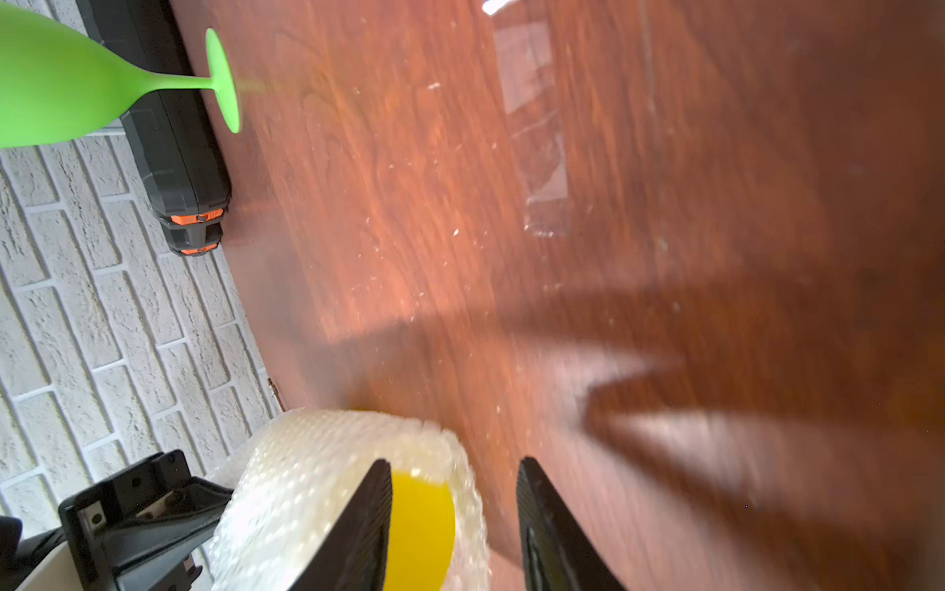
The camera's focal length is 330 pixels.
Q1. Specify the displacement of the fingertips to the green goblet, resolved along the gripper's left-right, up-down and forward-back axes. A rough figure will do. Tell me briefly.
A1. 0.27m left, 0.10m up and 0.19m forward, relative to the hand.

